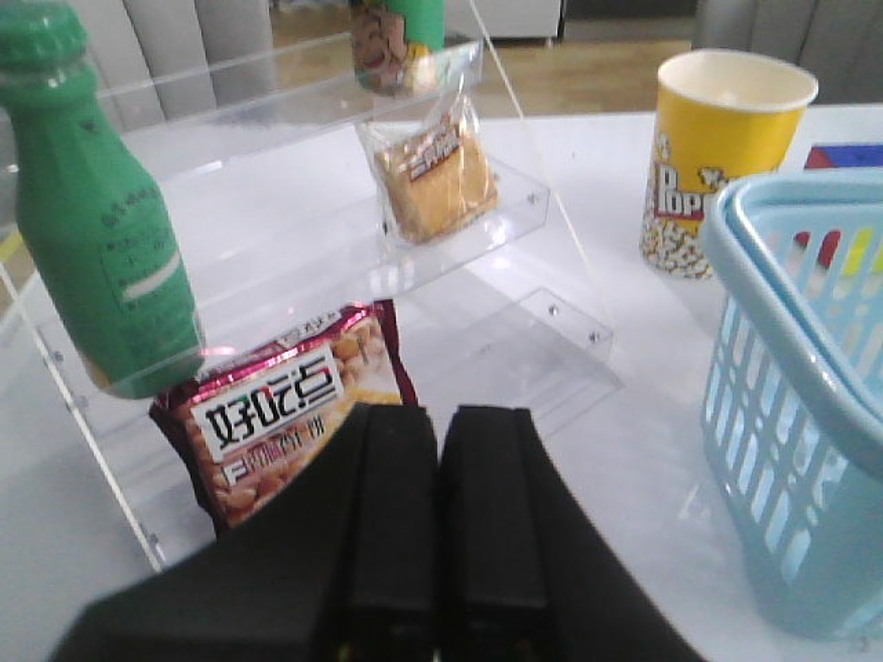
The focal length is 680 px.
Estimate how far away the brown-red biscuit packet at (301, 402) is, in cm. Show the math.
Physical span ≈ 13.1 cm
Edge pixels: (187, 465), (397, 350)
Apparent span = √((397 - 187)² + (465 - 350)²) = 239 px
Depth = focal length × physical span / apparent span = 680 × 13.1 / 239 = 37.3 cm
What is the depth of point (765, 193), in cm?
39.1
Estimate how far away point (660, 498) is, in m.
0.439
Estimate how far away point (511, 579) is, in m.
0.073
